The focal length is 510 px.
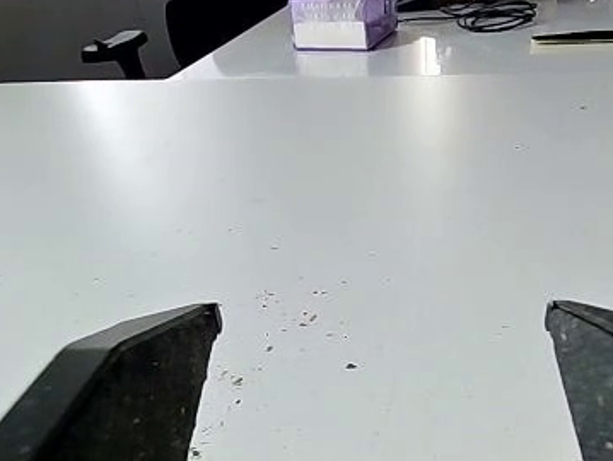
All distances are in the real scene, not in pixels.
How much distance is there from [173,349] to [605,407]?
0.220 feet

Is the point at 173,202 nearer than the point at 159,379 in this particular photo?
No

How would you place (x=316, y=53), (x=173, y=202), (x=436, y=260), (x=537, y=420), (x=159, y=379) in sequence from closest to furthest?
(x=159, y=379) → (x=537, y=420) → (x=436, y=260) → (x=173, y=202) → (x=316, y=53)

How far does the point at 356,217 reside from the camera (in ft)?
0.984

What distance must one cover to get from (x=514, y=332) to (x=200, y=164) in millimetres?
264

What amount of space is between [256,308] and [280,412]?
64 millimetres

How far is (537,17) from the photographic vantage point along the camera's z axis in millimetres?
687

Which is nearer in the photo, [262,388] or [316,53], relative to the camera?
[262,388]

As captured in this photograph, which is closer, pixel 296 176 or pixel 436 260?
pixel 436 260

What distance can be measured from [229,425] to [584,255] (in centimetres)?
18.2

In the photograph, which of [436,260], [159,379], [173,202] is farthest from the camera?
[173,202]

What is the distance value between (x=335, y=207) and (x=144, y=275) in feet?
0.372

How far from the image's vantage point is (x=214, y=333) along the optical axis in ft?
0.338

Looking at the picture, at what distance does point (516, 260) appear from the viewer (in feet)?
0.802

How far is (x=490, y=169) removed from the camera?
32.9 centimetres

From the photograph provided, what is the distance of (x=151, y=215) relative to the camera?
33.4 centimetres

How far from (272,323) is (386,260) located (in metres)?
0.069

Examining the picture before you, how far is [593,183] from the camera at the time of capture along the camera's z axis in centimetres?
29.8

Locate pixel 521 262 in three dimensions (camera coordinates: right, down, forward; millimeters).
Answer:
(105, 15, 243)

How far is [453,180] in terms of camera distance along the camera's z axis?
32.4 centimetres

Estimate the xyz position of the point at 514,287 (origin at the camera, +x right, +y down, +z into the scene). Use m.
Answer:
(0.096, 0.026, 0.227)

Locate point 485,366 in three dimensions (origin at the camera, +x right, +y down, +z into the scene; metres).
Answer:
(0.069, 0.052, 0.190)

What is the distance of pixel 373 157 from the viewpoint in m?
0.367
